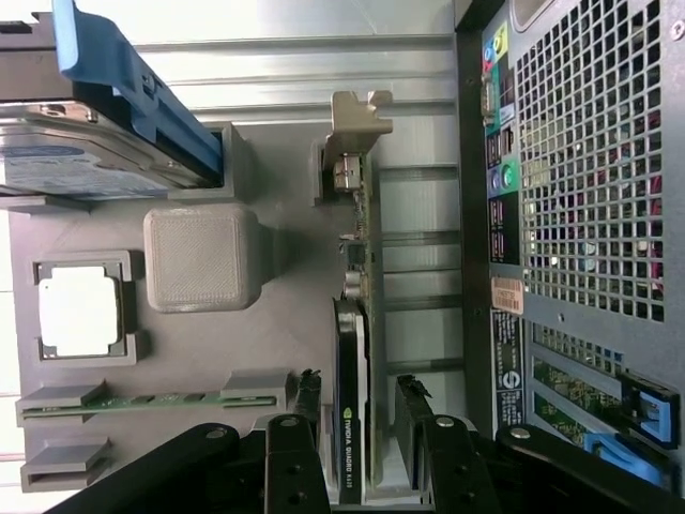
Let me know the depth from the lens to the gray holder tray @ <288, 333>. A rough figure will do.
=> Its depth is about 0.25 m.
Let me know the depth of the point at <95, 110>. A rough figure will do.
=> Its depth is about 0.10 m.
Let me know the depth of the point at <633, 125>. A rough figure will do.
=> Its depth is about 0.13 m.
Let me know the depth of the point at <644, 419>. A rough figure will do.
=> Its depth is about 0.12 m.
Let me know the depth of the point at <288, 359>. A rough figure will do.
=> Its depth is about 0.25 m.
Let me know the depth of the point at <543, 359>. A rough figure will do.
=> Its depth is about 0.22 m.
